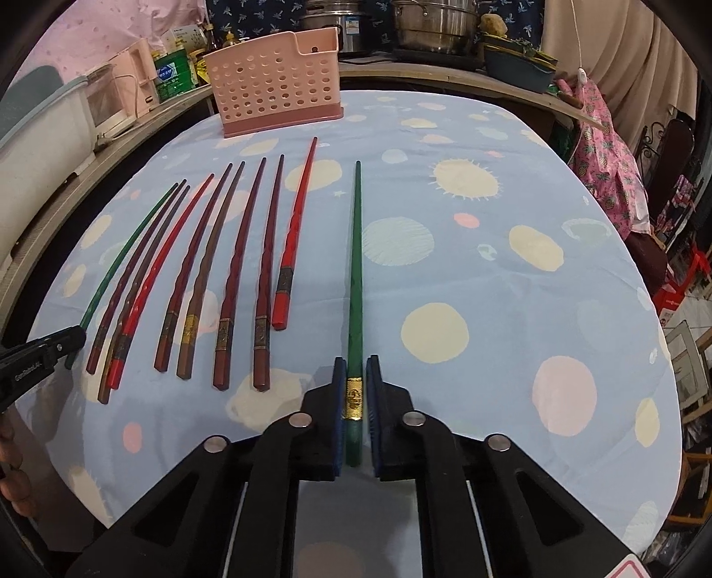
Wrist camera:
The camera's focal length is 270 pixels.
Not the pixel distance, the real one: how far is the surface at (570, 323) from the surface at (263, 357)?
18.1 centimeters

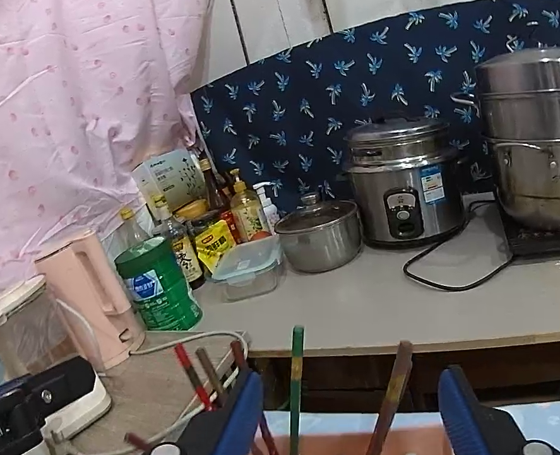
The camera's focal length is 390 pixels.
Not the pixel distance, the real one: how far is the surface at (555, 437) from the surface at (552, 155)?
44.6 centimeters

